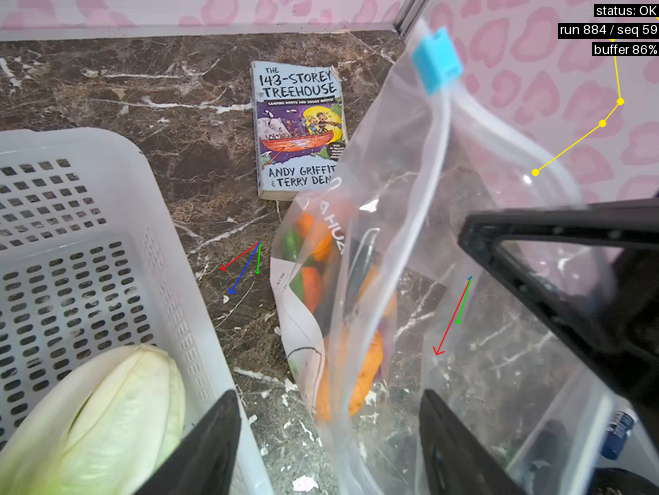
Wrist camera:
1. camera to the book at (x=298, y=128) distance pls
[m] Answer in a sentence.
Its depth is about 0.383 m.
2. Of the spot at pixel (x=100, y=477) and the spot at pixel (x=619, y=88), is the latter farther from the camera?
Yes
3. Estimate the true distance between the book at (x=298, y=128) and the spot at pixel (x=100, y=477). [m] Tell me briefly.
~0.371 m
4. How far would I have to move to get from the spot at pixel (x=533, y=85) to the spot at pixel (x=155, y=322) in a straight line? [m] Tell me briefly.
Straight line: 0.672 m.
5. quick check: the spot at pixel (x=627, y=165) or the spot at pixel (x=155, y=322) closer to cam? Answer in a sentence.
It's the spot at pixel (x=155, y=322).
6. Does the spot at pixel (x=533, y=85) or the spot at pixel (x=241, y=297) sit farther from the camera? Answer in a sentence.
I think the spot at pixel (x=533, y=85).
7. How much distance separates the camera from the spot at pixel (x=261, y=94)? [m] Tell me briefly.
0.384 m, roughly.
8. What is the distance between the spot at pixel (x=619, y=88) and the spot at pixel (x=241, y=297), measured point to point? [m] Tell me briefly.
Looks like 0.608 m.
